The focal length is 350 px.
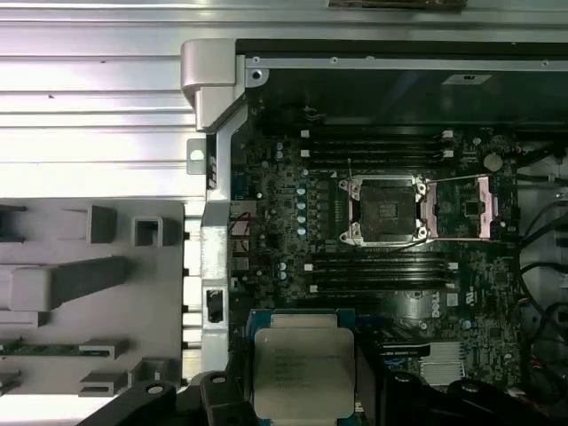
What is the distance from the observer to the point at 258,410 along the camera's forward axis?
0.143 meters

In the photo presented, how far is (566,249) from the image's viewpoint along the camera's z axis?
0.387 meters

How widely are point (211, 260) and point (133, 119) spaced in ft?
0.823

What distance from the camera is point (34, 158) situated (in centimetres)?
38.3

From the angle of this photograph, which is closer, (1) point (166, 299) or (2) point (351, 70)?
(2) point (351, 70)

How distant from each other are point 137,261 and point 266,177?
16.6 cm

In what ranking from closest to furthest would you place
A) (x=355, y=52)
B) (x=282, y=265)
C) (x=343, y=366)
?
(x=343, y=366) < (x=355, y=52) < (x=282, y=265)

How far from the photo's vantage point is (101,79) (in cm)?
38.9

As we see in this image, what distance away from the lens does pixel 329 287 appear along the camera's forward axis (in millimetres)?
365

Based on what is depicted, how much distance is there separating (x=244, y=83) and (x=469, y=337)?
1.116ft

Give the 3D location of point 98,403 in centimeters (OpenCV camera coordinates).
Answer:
(-19.9, 19.9, 37.1)

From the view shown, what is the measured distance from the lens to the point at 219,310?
216 mm

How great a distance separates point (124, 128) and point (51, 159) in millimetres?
87

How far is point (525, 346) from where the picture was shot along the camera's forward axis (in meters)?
0.369

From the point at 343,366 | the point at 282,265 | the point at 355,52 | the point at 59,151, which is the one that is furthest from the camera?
the point at 59,151

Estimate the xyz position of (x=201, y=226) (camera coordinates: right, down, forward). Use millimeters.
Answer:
(-51, 6, 217)

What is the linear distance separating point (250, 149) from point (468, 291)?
0.906 ft

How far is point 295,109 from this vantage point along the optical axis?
32.0 cm

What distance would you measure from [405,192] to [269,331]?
0.896 ft

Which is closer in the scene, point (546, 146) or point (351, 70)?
point (351, 70)

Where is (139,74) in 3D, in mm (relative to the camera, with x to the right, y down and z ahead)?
(-161, -159, 390)

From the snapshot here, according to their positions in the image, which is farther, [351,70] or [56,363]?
[56,363]

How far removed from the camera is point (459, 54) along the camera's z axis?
0.741ft
